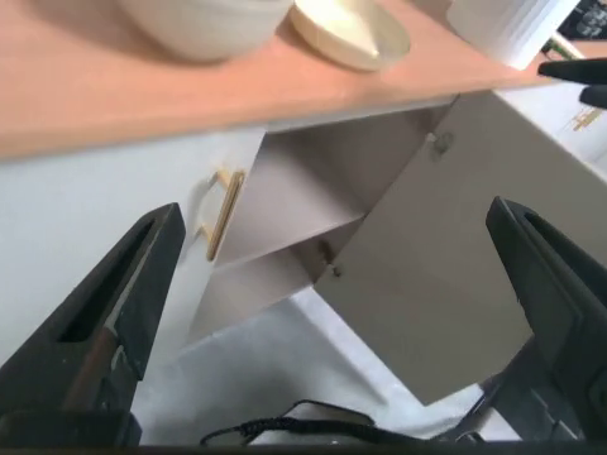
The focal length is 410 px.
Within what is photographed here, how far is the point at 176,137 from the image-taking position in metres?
0.299

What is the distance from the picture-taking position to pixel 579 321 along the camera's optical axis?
86 mm

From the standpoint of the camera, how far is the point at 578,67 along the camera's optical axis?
326 millimetres

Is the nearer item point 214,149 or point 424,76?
point 214,149

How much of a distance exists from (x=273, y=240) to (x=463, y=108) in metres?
0.374

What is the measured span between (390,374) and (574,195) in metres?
0.761

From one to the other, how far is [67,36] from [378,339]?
2.807 ft

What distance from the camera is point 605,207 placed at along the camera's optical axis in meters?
0.549

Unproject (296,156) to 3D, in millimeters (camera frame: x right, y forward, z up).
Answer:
(-15, 877, 152)

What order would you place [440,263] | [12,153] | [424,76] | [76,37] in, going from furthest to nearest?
1. [440,263]
2. [424,76]
3. [76,37]
4. [12,153]

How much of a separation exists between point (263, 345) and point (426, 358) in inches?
15.39

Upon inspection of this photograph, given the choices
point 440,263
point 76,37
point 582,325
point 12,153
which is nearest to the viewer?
point 582,325

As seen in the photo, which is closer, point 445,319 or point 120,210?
point 120,210

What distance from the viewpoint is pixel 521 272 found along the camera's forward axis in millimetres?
110

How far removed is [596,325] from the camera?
82mm

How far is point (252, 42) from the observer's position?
1.007ft

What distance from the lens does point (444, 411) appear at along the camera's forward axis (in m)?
1.187

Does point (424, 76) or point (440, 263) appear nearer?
point (424, 76)

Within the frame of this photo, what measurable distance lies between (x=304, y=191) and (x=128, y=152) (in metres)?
0.555

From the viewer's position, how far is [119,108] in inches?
10.19

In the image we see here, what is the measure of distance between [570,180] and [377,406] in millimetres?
778

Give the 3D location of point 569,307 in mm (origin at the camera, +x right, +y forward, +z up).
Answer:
(59, 89, -18)

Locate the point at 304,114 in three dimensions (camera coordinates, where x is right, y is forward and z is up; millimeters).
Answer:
(0, 357, 98)
